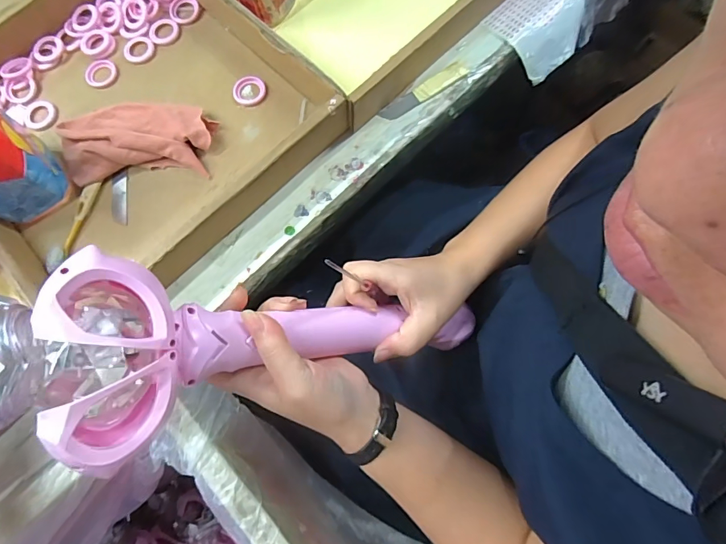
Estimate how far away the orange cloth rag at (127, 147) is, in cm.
46.1
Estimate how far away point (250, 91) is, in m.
0.483
